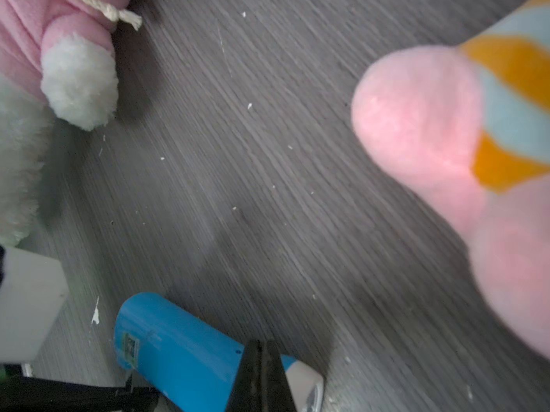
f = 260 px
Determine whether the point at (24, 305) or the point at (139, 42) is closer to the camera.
point at (24, 305)
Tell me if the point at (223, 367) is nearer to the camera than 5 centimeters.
no
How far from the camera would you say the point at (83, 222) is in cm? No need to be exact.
21
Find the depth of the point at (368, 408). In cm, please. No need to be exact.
12
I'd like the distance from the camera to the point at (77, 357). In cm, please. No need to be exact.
21
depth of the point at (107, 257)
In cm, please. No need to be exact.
20
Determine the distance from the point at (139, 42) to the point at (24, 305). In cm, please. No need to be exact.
19
